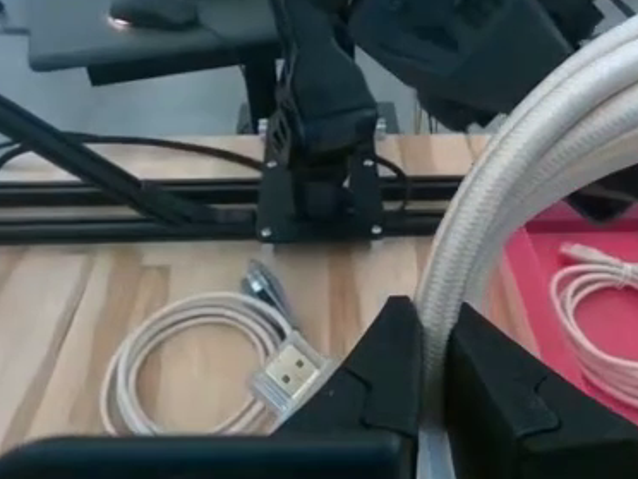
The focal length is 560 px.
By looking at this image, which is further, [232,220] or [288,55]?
[232,220]

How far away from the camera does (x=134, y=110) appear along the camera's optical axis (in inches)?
88.84

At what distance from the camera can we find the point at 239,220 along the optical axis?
0.572 m

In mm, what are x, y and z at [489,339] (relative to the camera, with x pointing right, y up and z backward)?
(27, -15, -85)

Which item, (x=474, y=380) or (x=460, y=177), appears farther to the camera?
(x=460, y=177)

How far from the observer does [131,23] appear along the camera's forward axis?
0.789 m

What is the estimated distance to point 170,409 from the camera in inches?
17.58

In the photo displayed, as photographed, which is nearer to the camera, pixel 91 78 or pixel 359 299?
pixel 359 299

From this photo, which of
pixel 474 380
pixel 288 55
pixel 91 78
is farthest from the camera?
pixel 91 78

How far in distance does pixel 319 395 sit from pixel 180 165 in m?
0.622

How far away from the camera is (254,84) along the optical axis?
828 mm

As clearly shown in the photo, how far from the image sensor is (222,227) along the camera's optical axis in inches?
22.51

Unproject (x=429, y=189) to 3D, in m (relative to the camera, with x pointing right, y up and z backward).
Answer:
(0.122, 0.055, -0.603)

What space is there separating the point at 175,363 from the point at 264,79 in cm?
48.2

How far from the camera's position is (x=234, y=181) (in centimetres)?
61.7

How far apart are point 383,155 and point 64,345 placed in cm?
38.7

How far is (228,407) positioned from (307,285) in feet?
0.447

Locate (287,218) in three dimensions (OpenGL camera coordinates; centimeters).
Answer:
(-3.0, 2.1, -55.8)

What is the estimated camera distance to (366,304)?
512mm

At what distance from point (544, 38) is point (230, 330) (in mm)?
385

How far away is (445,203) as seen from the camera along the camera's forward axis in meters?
0.599

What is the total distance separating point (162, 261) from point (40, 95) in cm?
210.6

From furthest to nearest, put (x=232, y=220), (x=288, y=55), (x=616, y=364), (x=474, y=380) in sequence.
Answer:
(x=232, y=220), (x=288, y=55), (x=616, y=364), (x=474, y=380)
